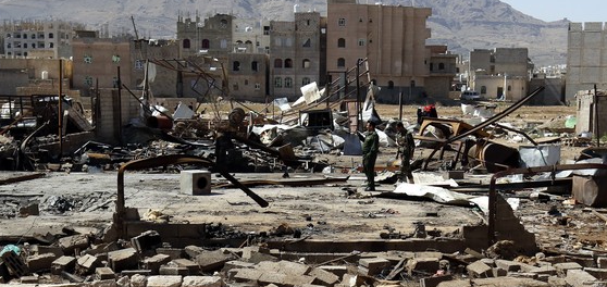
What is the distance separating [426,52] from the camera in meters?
66.6

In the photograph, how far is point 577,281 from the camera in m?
7.42

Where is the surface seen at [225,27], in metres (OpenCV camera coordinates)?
(-7.48, -11.15, 76.42)

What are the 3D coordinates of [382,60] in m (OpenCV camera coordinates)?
(6.32, -6.70, 64.76)

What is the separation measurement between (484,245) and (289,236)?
85.8 inches

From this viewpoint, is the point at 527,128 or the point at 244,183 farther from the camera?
the point at 527,128

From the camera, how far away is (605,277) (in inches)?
309

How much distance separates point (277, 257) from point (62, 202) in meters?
5.08

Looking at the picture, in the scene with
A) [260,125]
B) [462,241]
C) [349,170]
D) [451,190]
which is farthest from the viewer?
[260,125]

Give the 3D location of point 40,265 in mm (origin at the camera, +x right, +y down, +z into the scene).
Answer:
(-2549, 1190, 7643)

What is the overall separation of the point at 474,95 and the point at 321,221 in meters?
64.8

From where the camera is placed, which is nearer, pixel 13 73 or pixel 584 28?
pixel 13 73

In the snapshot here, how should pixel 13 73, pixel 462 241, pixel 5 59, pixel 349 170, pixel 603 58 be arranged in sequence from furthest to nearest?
pixel 603 58, pixel 5 59, pixel 13 73, pixel 349 170, pixel 462 241

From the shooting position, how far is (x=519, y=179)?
14.4 metres

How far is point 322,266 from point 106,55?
46161 mm

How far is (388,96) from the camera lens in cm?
6461

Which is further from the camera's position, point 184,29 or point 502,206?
point 184,29

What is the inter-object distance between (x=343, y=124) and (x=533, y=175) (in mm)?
11492

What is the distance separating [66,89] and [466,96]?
37.2 metres

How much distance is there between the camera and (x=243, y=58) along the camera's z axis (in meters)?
62.3

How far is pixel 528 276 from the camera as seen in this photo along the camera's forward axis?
24.7ft

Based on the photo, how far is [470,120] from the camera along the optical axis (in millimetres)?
31902

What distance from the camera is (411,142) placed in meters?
14.5
